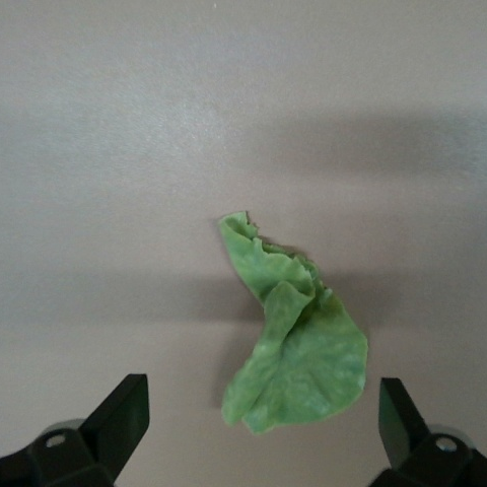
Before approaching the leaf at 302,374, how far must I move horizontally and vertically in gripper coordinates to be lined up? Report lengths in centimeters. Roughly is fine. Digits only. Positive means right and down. (2, 3)
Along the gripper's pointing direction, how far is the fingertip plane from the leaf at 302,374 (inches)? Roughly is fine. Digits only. 3
